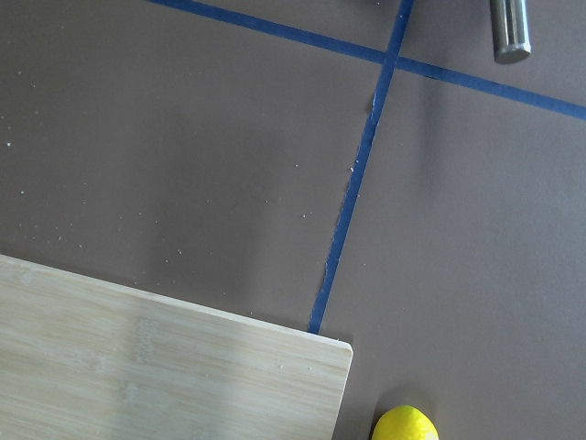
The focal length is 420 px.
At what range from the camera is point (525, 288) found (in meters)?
0.36

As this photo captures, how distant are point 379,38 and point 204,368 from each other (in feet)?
1.03

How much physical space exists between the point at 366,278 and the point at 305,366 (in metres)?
0.09

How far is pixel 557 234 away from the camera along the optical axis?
1.169ft

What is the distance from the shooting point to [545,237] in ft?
1.17

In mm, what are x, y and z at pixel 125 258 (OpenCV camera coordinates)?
(-146, 35, 369)

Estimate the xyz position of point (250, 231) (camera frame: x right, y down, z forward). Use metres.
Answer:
(-0.038, 0.011, 0.364)

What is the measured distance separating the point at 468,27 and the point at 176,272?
321mm

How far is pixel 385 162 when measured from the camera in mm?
357

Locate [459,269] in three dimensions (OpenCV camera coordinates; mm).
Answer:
(140, 44, 360)

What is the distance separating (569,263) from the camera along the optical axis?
358 mm

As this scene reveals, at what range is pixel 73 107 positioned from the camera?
0.36 metres

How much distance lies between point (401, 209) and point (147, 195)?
0.714ft

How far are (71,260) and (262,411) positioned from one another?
210 mm

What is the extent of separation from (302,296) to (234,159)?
0.432 feet

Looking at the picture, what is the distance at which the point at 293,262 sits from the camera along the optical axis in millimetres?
364

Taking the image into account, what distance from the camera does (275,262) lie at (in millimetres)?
365

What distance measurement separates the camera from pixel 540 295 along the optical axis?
14.16 inches
